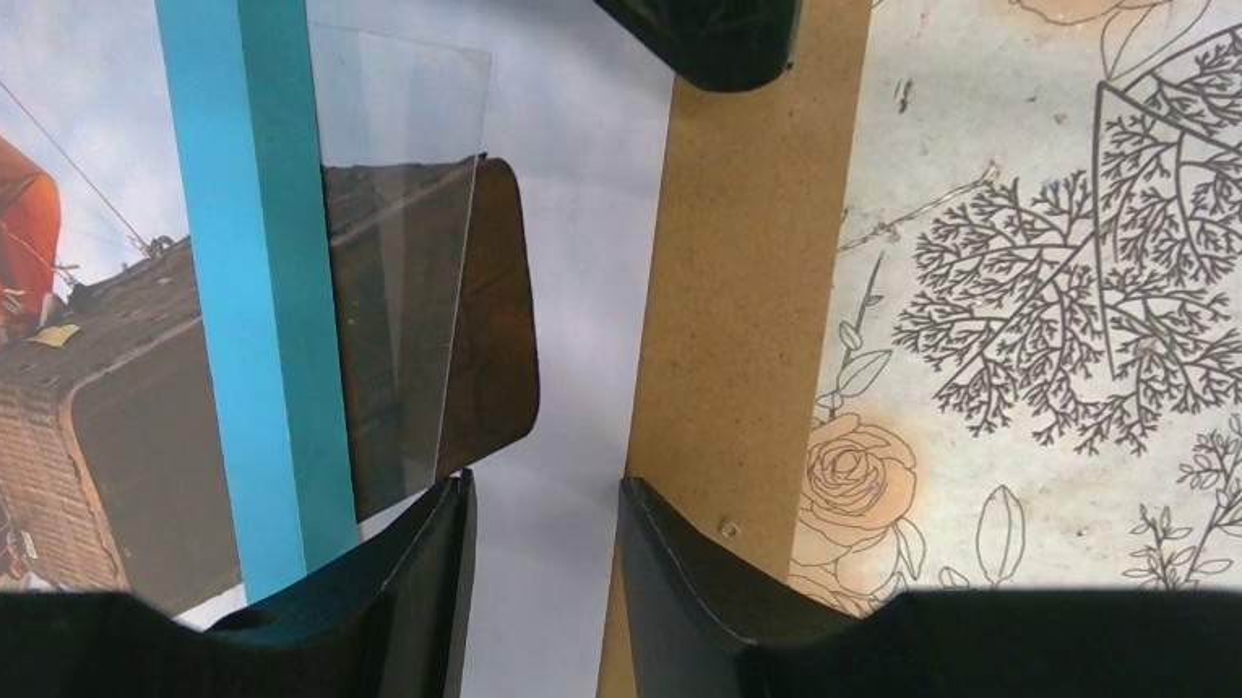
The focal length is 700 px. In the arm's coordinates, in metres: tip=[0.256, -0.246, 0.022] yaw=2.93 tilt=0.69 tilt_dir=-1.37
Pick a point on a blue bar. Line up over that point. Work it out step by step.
Blue bar: pixel (236, 41)
Going straight down, the gripper lands at: (560, 469)
Offset right in the image ≈ -0.056 m
Offset up in the image ≈ 0.087 m
Image right, in the arm's axes = (cos(yaw), sin(yaw)) = (cos(2.93), sin(2.93)) = (-0.978, 0.210)
Image up, in the arm's axes = (-sin(yaw), cos(yaw)) = (-0.210, -0.978)
Move = offset right × image right + offset up × image up = -0.056 × (-0.978, 0.210) + 0.087 × (-0.210, -0.978) = (0.036, -0.097) m
Goal = tip + move = (0.256, -0.246) + (0.036, -0.097) = (0.292, -0.343) m
Length of the move = √(0.036² + (-0.097)²) = 0.103 m
Lined up before moving (within 0.02 m)? 0.103 ≥ 0.02, so no
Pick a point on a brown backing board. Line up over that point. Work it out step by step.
Brown backing board: pixel (757, 163)
Going straight down, the gripper lands at: (560, 469)
Offset right in the image ≈ 0.038 m
Offset up in the image ≈ 0.065 m
Image right, in the arm's axes = (cos(yaw), sin(yaw)) = (cos(2.93), sin(2.93)) = (-0.978, 0.210)
Image up, in the arm's axes = (-sin(yaw), cos(yaw)) = (-0.210, -0.978)
Move = offset right × image right + offset up × image up = 0.038 × (-0.978, 0.210) + 0.065 × (-0.210, -0.978) = (-0.051, -0.056) m
Goal = tip + move = (0.256, -0.246) + (-0.051, -0.056) = (0.205, -0.302) m
Length of the move = √((-0.051)² + (-0.056)²) = 0.076 m
Lined up before moving (within 0.02 m)? 0.076 ≥ 0.02, so no
